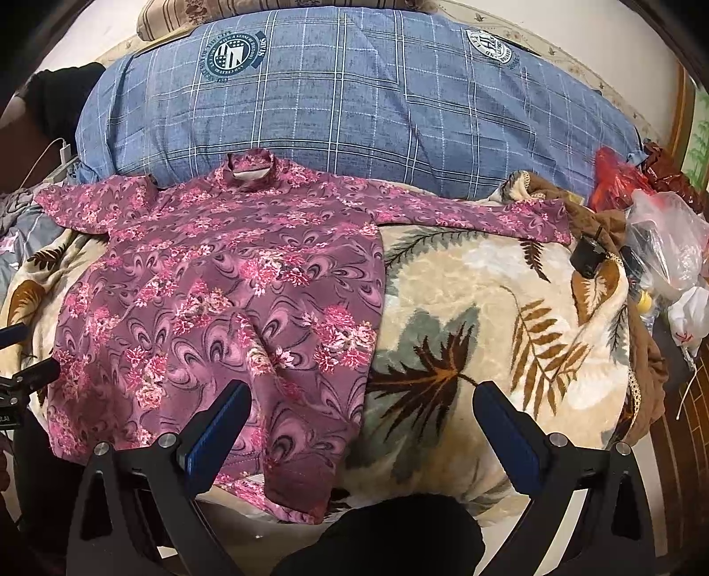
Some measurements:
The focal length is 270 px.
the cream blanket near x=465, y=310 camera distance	25.9 cm.
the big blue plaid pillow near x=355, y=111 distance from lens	42.9 cm.
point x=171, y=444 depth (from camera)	6.2 cm.
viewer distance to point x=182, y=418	15.9 cm.
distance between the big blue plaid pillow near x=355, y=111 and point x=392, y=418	50.5 cm.
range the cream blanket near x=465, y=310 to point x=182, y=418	27.1 cm.
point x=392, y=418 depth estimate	20.0 cm.
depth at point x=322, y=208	39.8 cm.
